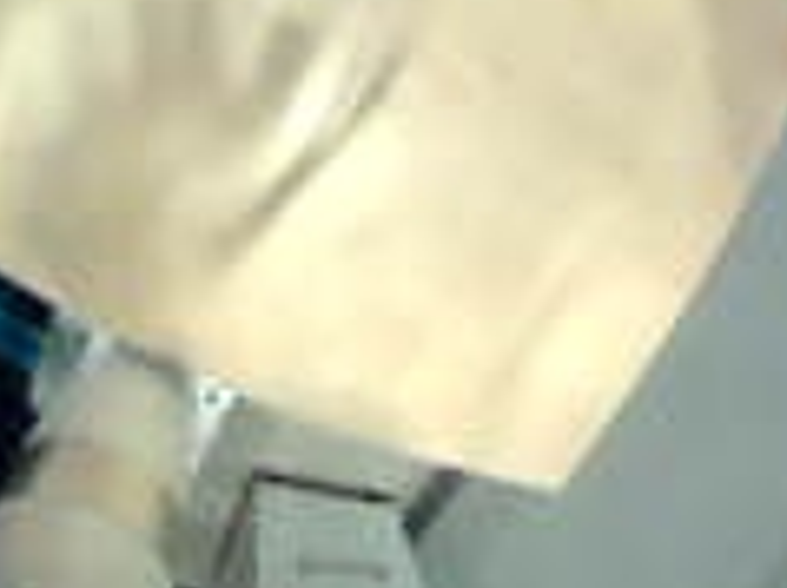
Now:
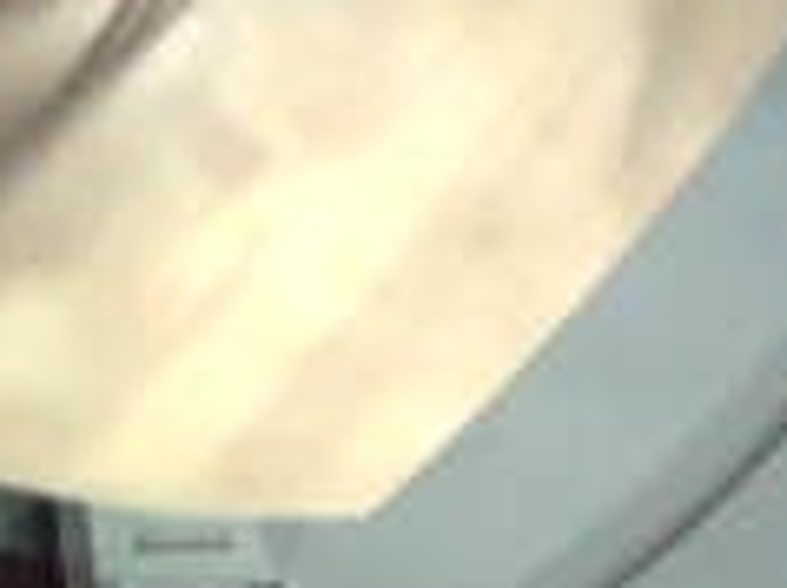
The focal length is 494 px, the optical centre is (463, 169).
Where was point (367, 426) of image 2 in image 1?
[553, 361]
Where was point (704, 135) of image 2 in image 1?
[786, 94]
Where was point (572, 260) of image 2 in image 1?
[702, 204]
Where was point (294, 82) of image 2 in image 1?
[489, 47]
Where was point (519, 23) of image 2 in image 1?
[615, 8]
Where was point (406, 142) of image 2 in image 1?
[559, 88]
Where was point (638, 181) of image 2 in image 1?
[739, 132]
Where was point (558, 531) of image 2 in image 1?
[747, 571]
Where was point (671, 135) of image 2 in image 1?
[755, 92]
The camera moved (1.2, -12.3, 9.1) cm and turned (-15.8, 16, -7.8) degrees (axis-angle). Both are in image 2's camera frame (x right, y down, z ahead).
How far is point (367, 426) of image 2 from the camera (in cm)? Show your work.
Same point in image 1: (553, 361)
Lens distortion: too large to triangulate
Depth by eye: about 29.4 cm
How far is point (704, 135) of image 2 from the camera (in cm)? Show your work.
Same point in image 1: (786, 94)
Lens distortion: too large to triangulate
Depth by eye: about 33.1 cm
